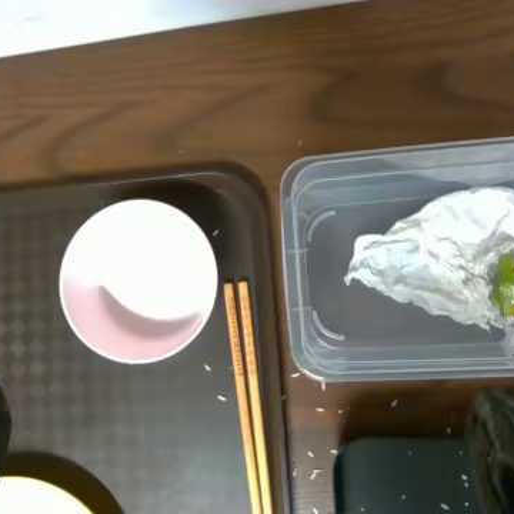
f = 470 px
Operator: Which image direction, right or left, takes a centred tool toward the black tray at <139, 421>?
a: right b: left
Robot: b
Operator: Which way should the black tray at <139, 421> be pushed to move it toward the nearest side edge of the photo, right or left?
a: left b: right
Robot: a
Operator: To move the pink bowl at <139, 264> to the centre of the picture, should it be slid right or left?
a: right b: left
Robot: a
